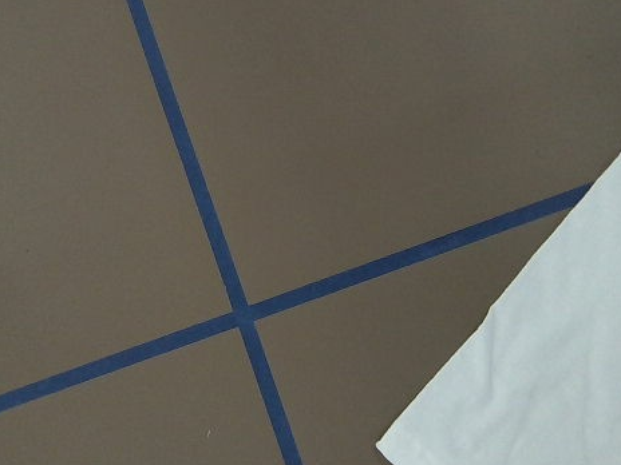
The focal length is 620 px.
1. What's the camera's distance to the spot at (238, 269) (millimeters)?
~377 mm.
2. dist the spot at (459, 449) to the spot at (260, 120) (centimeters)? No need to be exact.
~23 cm.
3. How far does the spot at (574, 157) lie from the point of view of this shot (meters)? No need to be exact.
~0.38 m.
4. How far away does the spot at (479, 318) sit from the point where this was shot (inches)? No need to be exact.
~15 in.
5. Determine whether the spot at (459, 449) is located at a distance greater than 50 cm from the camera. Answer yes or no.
No.
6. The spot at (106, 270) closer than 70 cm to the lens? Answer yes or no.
Yes.
